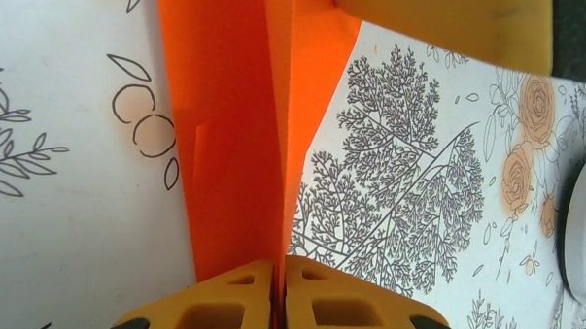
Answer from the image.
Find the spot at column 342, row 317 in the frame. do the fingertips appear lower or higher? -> Higher.
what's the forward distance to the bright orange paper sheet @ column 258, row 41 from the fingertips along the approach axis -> Approx. 18 millimeters.
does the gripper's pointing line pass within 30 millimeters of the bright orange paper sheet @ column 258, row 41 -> No.
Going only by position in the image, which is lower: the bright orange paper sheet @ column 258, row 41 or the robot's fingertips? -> The robot's fingertips.
